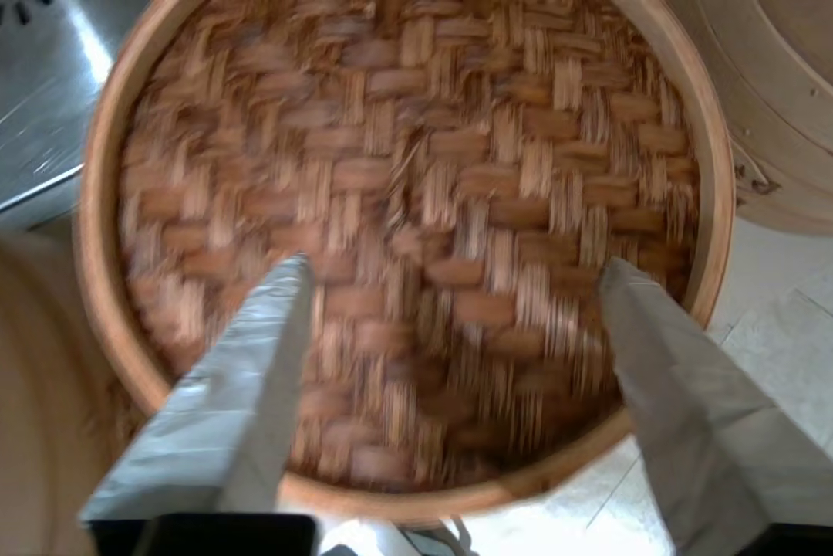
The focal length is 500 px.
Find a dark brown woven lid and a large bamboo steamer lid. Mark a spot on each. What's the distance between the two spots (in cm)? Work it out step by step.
Dark brown woven lid: pixel (439, 141), depth ≈ 20.8 cm
Large bamboo steamer lid: pixel (144, 317), depth ≈ 21.4 cm
Difference across the image ≈ 14.7 cm
Depth difference = 21.4 - 20.8 = 0.6 cm
Distance = sqrt(difference across the image^2 + depth difference^2) = sqrt(14.7^2 + 0.6^2) = 14.7 cm
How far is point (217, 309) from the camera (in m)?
0.209
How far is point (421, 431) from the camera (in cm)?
20.0
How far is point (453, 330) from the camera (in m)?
0.202
